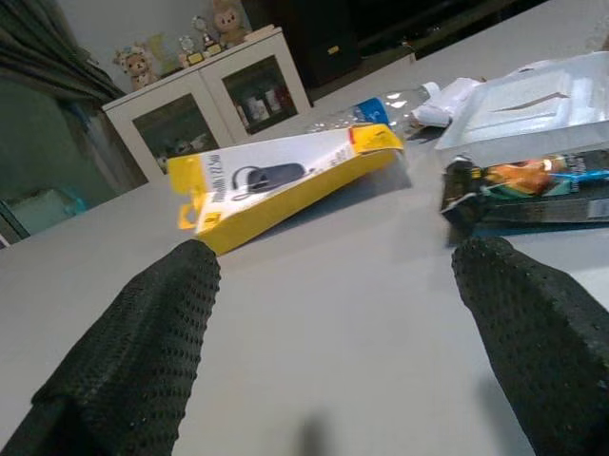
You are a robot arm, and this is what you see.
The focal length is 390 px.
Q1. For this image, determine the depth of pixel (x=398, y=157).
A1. Around 12 inches

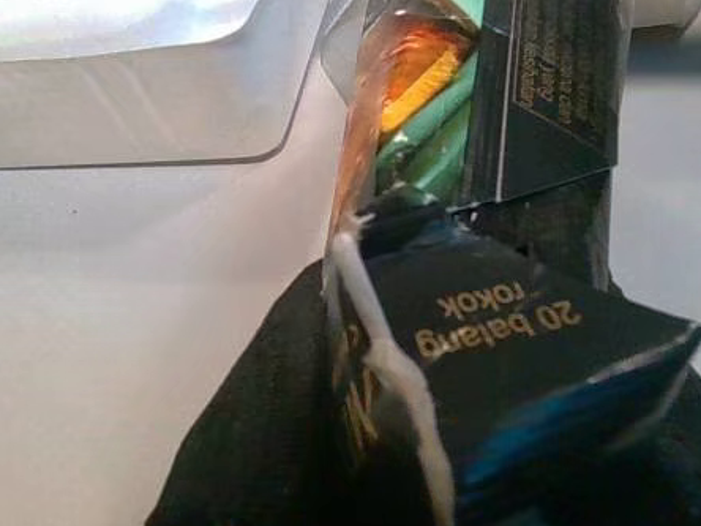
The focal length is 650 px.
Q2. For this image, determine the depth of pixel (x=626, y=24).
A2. Around 4 inches

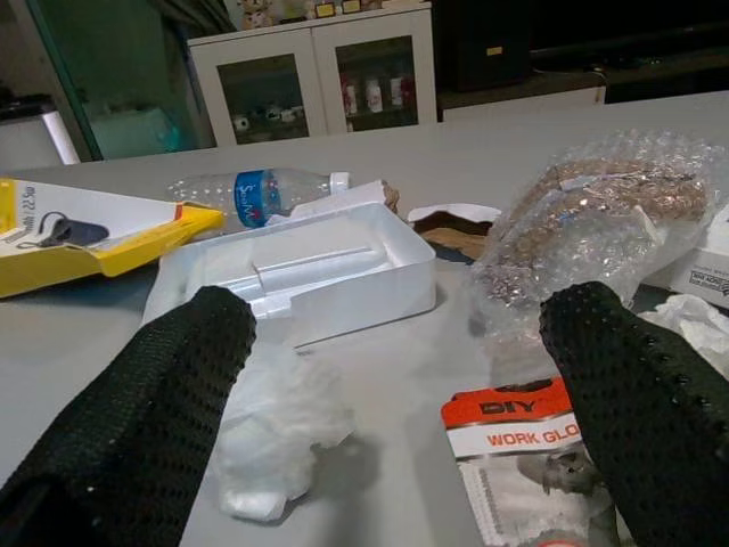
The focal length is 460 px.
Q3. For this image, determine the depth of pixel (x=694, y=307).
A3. Around 7 inches

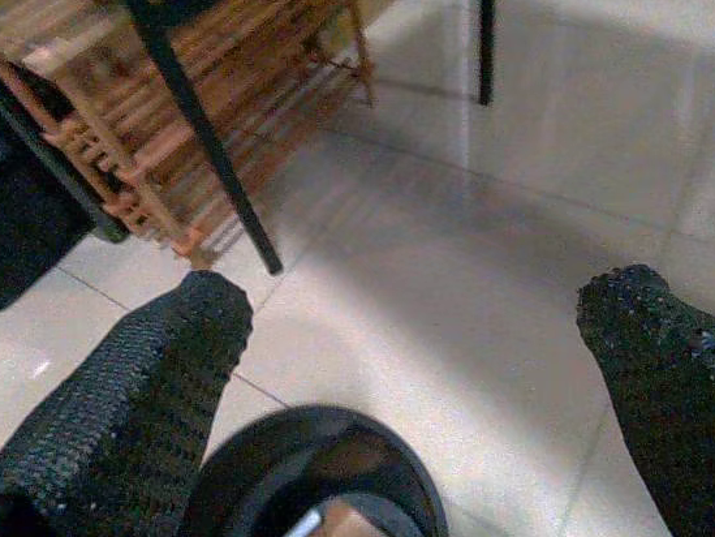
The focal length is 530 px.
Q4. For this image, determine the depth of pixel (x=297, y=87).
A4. Around 43 inches

